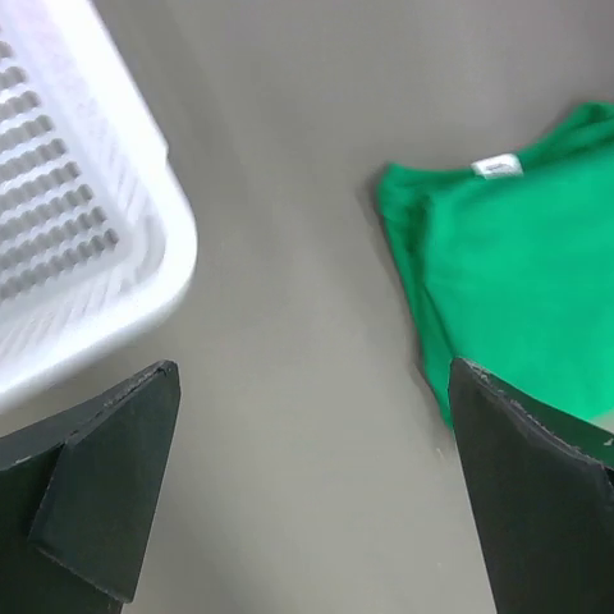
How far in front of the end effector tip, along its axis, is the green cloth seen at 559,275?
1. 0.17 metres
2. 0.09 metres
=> 1
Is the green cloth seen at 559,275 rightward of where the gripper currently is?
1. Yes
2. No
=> 1
